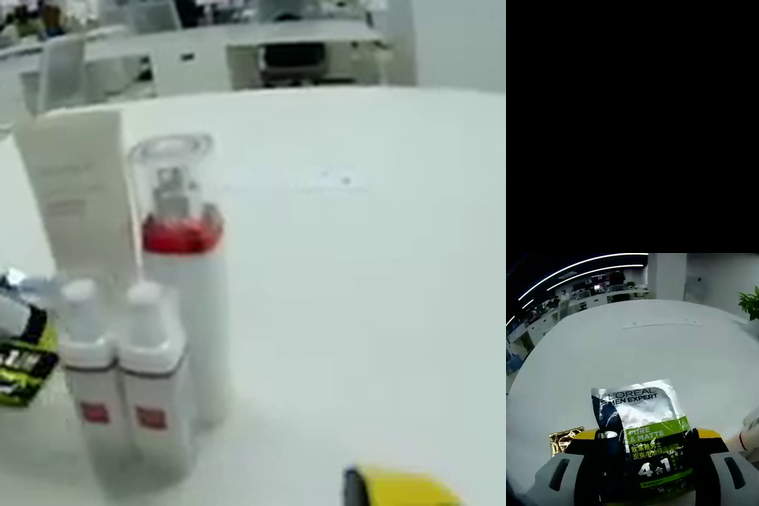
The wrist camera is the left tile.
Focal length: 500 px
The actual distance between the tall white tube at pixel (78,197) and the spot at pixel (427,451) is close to 241 mm.
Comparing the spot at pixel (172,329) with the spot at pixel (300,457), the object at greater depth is the spot at pixel (300,457).
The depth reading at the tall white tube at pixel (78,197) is 229 mm.
